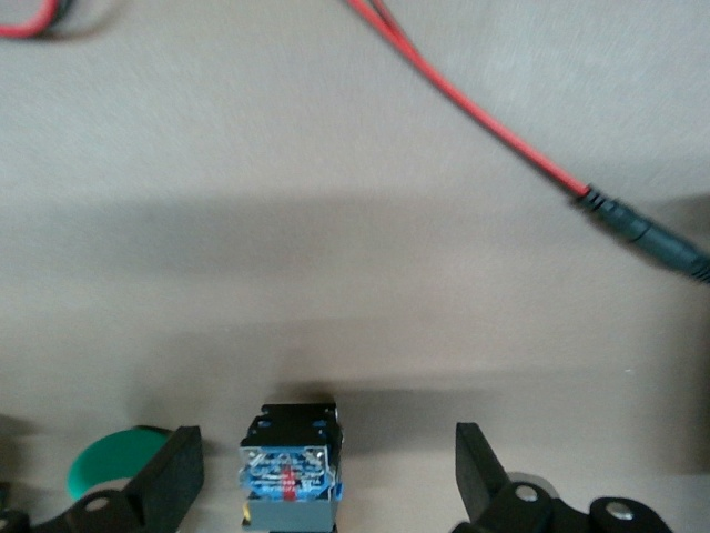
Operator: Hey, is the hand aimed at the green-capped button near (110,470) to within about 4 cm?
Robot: No
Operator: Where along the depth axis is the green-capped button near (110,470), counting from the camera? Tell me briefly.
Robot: The z-distance from the camera to the green-capped button near (110,470) is 16.9 cm.
